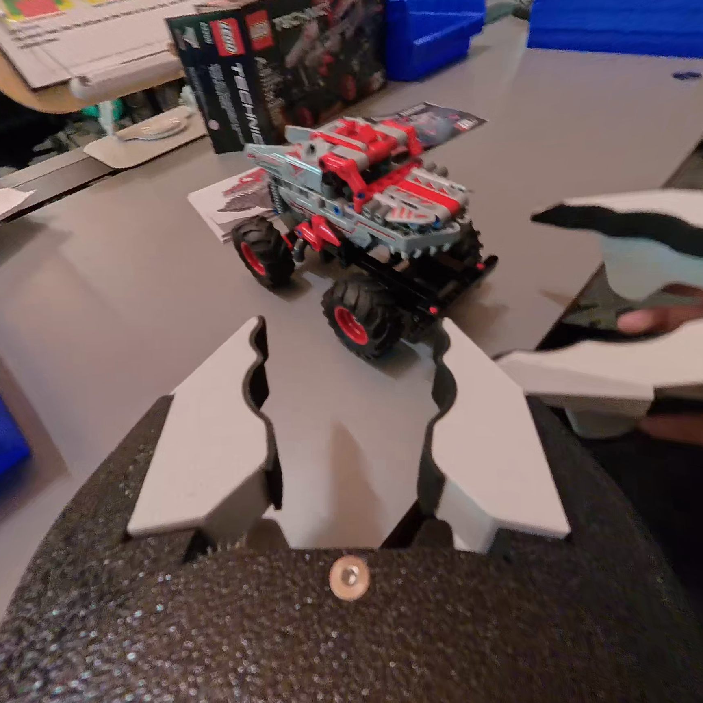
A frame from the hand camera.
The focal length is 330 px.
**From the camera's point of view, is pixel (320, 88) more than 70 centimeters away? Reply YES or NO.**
NO

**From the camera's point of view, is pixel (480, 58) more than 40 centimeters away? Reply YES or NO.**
YES

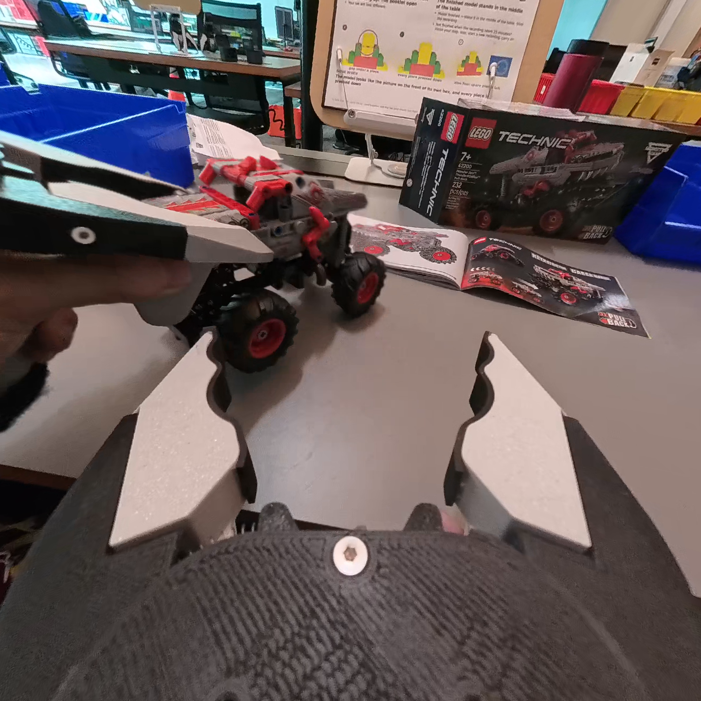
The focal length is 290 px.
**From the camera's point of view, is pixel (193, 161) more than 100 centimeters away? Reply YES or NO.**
NO

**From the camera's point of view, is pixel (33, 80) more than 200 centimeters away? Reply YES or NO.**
YES

